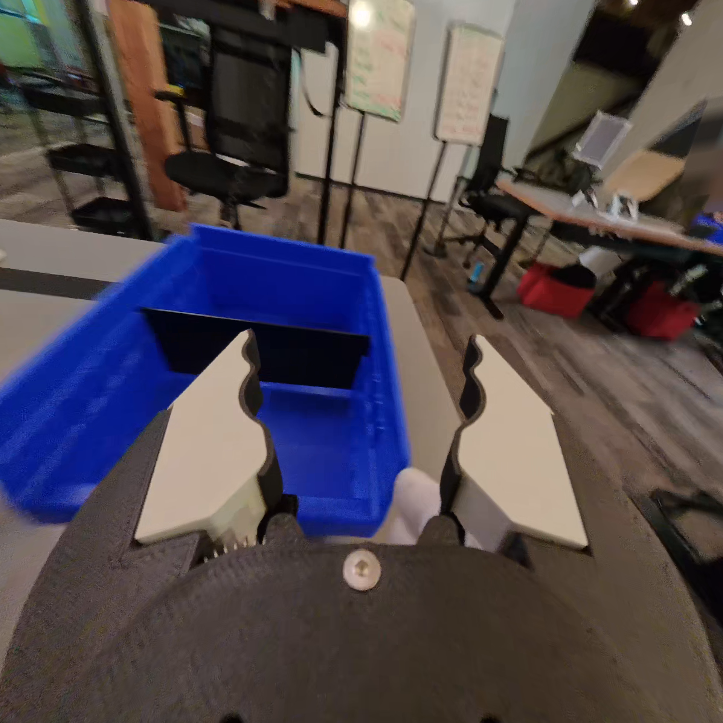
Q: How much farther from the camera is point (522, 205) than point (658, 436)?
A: Just about 396 millimetres.
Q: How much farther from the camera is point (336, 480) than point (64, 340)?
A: Just about 75 millimetres.
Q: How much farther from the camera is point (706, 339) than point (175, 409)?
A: Just about 2562 millimetres.
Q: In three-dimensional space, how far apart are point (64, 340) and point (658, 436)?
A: Best guess: 2218 millimetres.
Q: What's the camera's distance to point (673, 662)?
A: About 44 millimetres.
